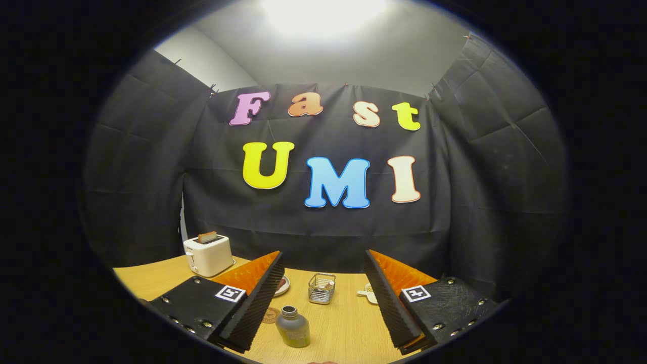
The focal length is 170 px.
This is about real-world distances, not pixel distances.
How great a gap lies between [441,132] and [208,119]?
65.11 inches

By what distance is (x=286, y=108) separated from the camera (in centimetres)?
91.5

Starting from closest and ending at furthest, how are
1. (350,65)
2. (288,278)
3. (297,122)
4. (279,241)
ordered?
(288,278)
(279,241)
(297,122)
(350,65)

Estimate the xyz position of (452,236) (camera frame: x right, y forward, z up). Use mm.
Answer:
(663, 655, -288)

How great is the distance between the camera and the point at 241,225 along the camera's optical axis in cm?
79.8

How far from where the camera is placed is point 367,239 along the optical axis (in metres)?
0.777

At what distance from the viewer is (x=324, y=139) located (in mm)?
869

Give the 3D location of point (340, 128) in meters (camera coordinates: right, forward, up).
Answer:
(0.078, 0.882, 0.392)

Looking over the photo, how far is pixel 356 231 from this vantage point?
2.581 ft

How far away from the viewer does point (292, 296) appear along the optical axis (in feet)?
1.373

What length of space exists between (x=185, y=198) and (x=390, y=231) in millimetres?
1316

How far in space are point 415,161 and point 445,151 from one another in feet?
0.749

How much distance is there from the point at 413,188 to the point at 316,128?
65.9cm

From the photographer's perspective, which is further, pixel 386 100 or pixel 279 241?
pixel 386 100

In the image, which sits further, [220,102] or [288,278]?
[220,102]

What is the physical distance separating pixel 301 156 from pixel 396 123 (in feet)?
2.052

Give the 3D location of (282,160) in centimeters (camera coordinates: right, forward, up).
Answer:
(-23.9, 85.0, 17.6)

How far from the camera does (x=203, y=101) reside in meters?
0.907

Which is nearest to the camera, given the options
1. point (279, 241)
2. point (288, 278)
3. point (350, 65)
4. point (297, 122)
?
point (288, 278)

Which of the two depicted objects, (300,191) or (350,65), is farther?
(350,65)

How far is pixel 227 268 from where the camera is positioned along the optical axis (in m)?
0.557

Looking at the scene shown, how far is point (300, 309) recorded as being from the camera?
1.129 feet

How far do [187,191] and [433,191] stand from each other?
5.070 feet
